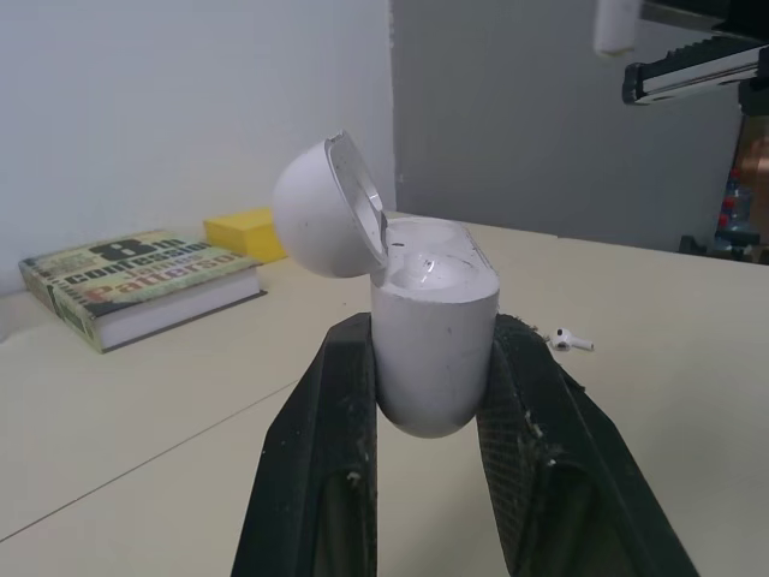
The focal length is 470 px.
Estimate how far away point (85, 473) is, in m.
0.255
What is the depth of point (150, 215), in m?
0.619
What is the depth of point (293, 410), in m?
0.066
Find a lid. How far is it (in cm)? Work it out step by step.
Position in the image: (323, 212)
Edges: (301, 153), (354, 276)
Apparent size = sqrt((354 - 301)**2 + (276 - 153)**2) = 134 px
True size ~ 2.0 cm
Distance = focal length * true size / apparent size = 470 * 2.0 / 134 = 7.0 cm
